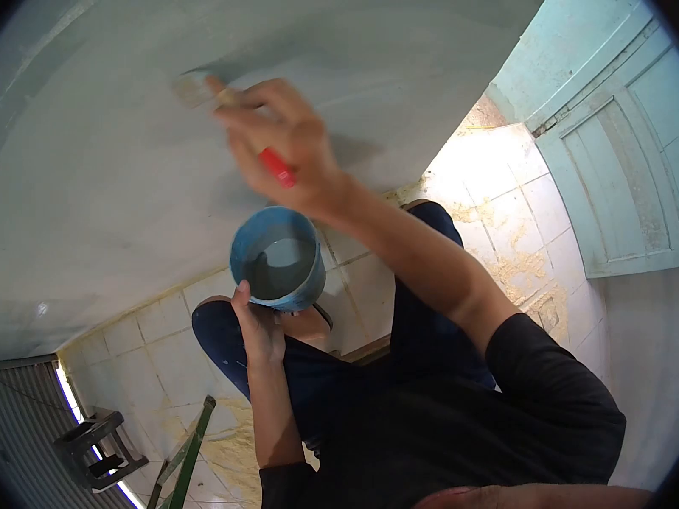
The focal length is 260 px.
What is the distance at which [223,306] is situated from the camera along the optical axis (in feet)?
1.273

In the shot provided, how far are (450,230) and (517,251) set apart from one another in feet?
2.614

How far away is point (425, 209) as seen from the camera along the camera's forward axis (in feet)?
1.221

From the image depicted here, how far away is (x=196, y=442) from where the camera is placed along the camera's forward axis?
58.6 centimetres

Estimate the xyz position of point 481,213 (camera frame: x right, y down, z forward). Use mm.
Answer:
(577, -165, 940)

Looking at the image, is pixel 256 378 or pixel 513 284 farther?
pixel 513 284

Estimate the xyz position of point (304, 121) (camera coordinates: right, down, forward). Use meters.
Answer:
(-0.027, -0.105, 0.185)

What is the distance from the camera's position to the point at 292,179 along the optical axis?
0.193m

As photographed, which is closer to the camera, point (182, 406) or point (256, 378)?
point (256, 378)

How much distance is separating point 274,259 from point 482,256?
0.820 m

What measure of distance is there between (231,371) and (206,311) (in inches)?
4.40

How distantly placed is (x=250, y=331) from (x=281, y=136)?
0.263 m

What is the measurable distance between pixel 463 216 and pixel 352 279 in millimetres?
503

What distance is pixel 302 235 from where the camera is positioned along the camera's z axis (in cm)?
46.4

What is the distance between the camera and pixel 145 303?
85.2 centimetres

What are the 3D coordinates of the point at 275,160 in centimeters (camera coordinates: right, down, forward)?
(-4.8, -7.2, 18.7)

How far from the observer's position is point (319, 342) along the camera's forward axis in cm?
78.0

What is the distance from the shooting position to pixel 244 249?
399 millimetres

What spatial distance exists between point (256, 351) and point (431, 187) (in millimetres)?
879

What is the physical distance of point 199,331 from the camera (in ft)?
1.286
